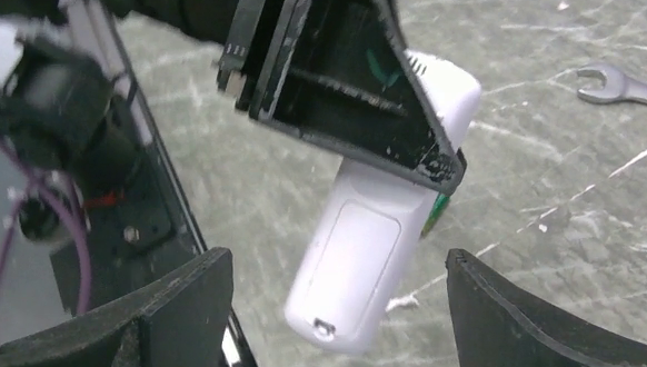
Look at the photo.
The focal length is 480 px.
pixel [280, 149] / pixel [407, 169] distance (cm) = 29
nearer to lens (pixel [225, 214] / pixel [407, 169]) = pixel [407, 169]
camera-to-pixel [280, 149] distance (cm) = 48
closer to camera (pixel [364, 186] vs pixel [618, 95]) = pixel [364, 186]
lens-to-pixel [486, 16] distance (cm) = 51
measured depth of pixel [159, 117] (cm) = 53
